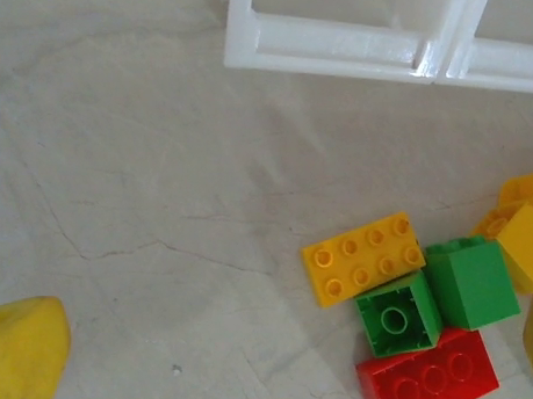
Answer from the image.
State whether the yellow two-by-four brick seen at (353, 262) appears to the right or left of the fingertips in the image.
right

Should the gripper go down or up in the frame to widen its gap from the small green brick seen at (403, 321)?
up

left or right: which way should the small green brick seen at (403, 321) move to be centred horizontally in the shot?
left

